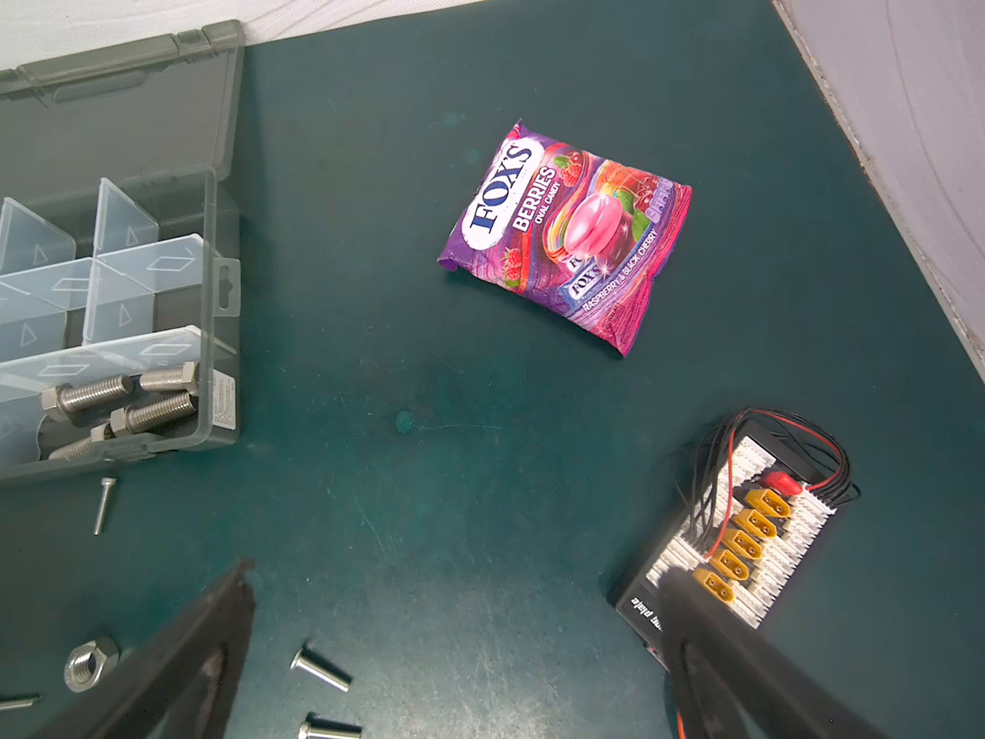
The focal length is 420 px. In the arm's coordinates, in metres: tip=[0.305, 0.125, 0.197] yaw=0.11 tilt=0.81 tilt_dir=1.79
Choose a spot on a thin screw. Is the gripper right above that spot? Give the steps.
Thin screw: pixel (338, 681)
Where the gripper would land: (481, 543)
Offset right in the picture ≈ -0.088 m
Offset up in the picture ≈ -0.071 m
Picture right, in the arm's axes = (cos(yaw), sin(yaw)) = (cos(0.11), sin(0.11)) = (0.994, 0.110)
Picture up, in the arm's axes = (-sin(yaw), cos(yaw)) = (-0.110, 0.994)
Move = offset right × picture right + offset up × picture up = -0.088 × (0.994, 0.110) + (-0.071) × (-0.110, 0.994) = (-0.080, -0.080) m
New position = tip + move = (0.305, 0.125) + (-0.080, -0.080) = (0.225, 0.045) m
Length of the move = √((-0.080)² + (-0.080)²) = 0.113 m
Lined up (within 0.02 m)? 0.113 ≥ 0.02, so no
